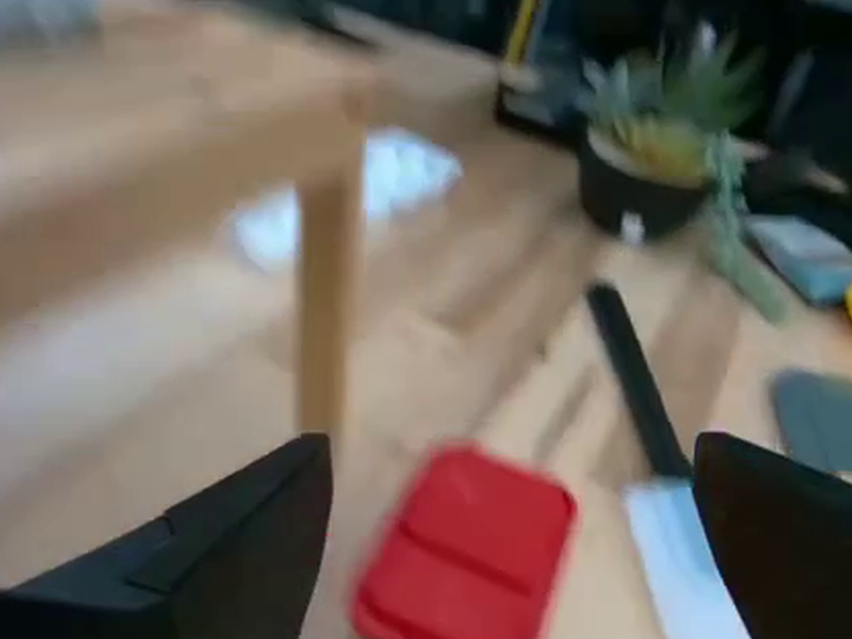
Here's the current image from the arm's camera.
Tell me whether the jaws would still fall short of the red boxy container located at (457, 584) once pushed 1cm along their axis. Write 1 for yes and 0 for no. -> 1
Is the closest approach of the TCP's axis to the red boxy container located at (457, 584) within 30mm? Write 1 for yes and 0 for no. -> 0
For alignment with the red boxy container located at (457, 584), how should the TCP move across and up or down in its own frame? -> 0.6cm left; 5.3cm down
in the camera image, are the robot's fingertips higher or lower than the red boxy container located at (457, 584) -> higher
